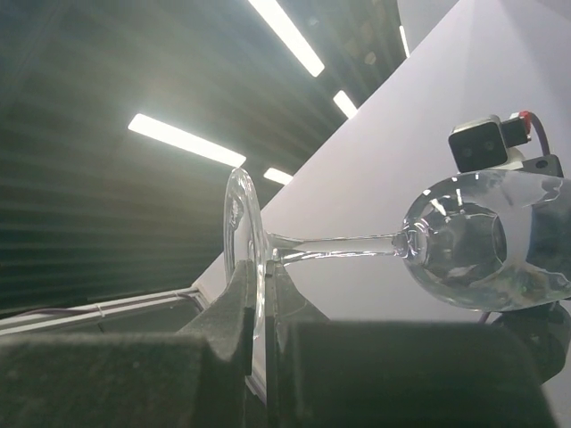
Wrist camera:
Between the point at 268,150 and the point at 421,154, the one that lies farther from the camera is the point at 268,150.
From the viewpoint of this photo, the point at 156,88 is 2.04 meters away.
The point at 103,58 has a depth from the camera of 1.72 meters.
